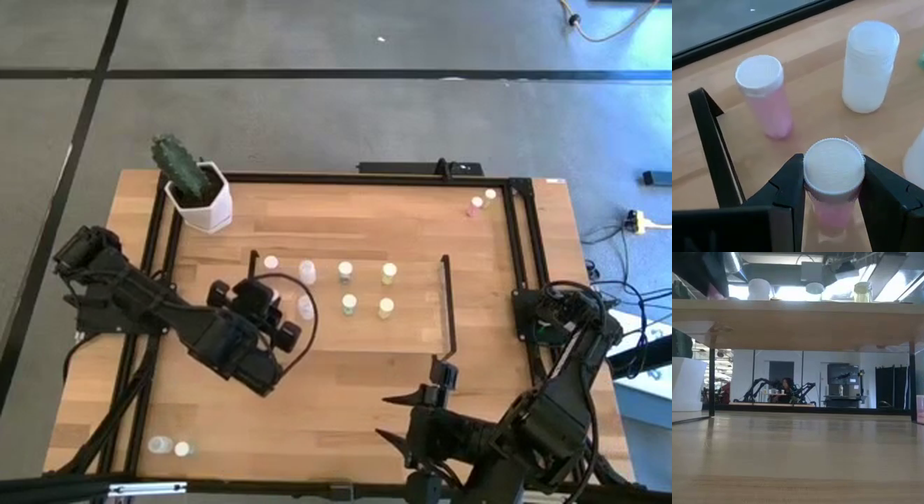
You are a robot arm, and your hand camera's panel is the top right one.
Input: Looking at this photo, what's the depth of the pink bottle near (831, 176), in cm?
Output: 8.9
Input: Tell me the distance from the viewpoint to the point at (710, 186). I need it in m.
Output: 0.308
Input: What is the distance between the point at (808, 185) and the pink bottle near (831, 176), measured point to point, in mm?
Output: 10
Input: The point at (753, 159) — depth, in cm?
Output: 16.6
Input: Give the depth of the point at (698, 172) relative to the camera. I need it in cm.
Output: 32.2
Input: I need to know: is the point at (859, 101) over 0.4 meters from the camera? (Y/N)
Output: N.
